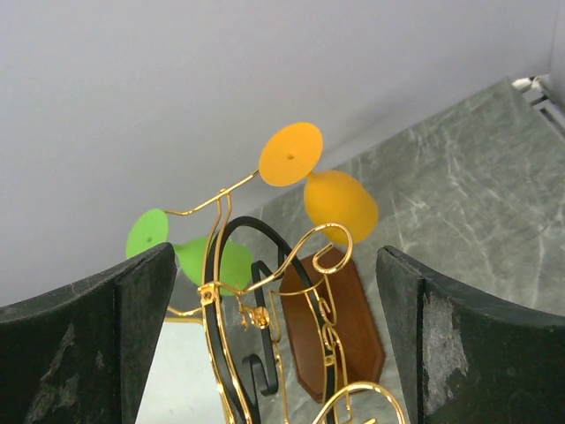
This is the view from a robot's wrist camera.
Q: Which of the surface at <420, 215> and the surface at <55, 409> is the camera farther from?
A: the surface at <420, 215>
Q: Measure how far the surface at <192, 172> and the surface at <420, 215> are from each other.
A: 37.4 cm
Q: Which one is less deep in the scene, the surface at <192, 172> or the surface at <133, 359>?
A: the surface at <133, 359>
Q: How far do you reckon the surface at <185, 328> is from the surface at <55, 409>?
A: 46.6 cm
Q: Roughly how far is the surface at <133, 359> from the surface at <157, 15> in the actual scene?
A: 37.2 cm
Q: The surface at <157, 15> and the surface at <185, 328>: which one is nearer to the camera?
A: the surface at <157, 15>
Q: what depth is the surface at <314, 383> at
A: 49.4 cm
